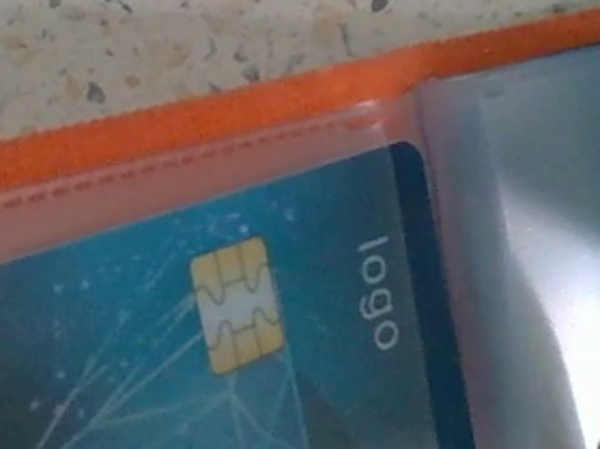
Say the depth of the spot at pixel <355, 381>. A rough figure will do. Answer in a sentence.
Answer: The camera is 10 cm from the spot at pixel <355, 381>.
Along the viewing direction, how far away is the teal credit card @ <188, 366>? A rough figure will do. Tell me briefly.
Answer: Depth: 9 cm.
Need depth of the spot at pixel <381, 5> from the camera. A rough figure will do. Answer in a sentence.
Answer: It's 11 cm away.
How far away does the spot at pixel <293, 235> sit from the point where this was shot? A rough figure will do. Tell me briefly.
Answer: Roughly 10 cm from the viewpoint.
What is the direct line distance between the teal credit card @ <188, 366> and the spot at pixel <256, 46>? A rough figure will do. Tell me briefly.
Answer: Close to 4 cm.
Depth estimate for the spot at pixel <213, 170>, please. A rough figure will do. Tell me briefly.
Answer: Approximately 9 cm.
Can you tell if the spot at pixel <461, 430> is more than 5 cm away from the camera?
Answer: Yes
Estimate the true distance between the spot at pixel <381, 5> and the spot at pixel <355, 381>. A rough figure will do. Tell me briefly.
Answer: Close to 5 cm.
